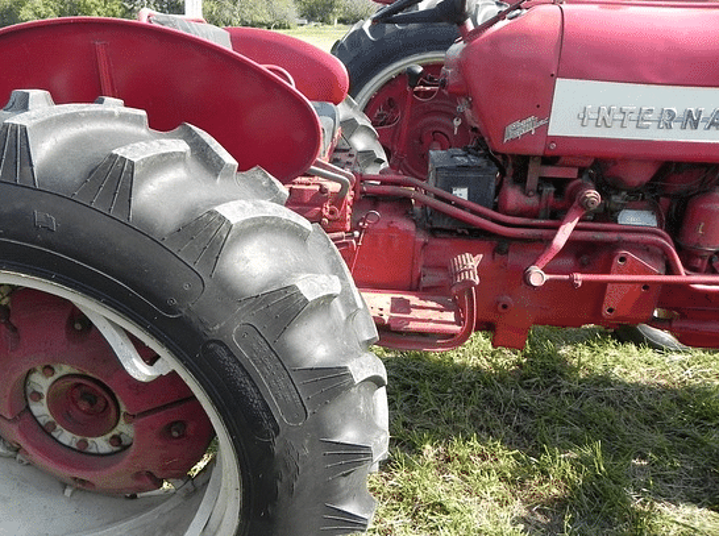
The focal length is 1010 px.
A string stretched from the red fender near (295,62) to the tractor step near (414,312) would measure 3 ft.
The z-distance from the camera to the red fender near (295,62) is 10 ft.
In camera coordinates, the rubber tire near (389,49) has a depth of 13 ft.
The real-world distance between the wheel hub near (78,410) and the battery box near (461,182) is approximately 4 ft.
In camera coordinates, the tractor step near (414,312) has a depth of 8 ft.
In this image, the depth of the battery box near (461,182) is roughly 9 ft.
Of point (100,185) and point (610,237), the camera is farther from point (610,237).
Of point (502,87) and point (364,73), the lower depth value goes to point (502,87).
